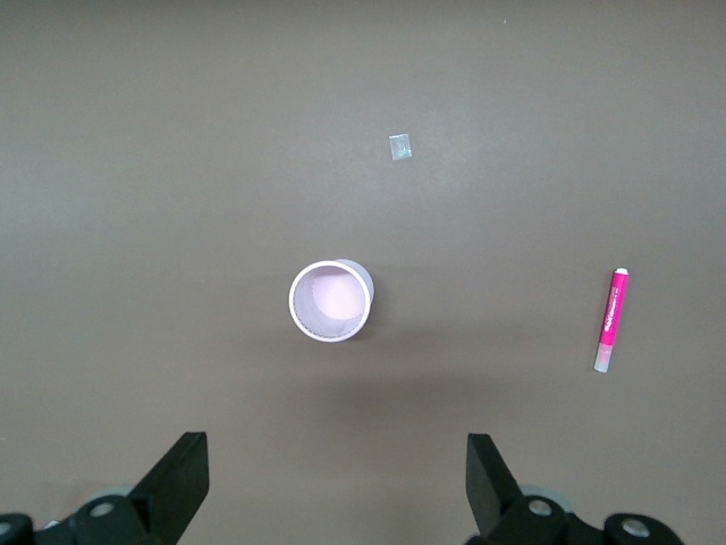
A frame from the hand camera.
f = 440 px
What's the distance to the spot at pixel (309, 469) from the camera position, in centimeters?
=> Roughly 60.6 cm.
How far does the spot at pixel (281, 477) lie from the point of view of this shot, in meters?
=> 0.611 m or so.
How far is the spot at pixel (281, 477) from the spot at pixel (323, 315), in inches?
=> Straight line: 9.5 in.
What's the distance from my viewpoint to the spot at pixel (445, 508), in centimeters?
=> It's about 59.7 cm away.
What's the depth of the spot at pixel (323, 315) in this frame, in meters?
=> Estimated at 0.570 m.
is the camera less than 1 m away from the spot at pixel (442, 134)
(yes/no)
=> yes
